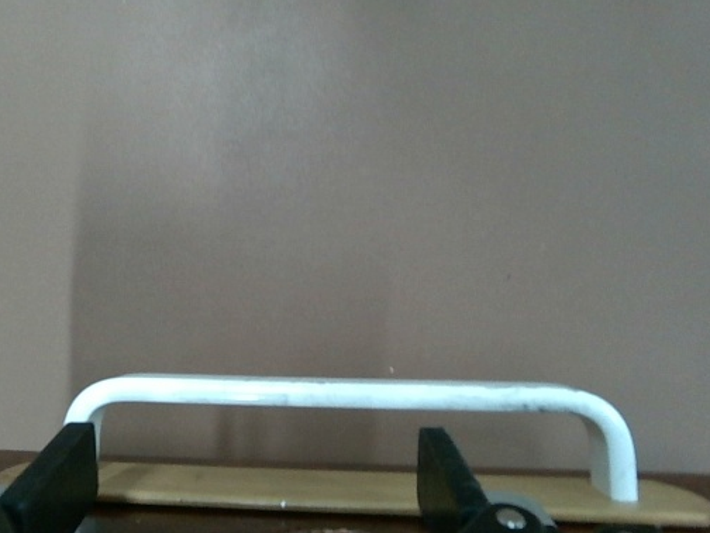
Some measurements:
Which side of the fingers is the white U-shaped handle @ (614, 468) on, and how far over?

105mm right or so.

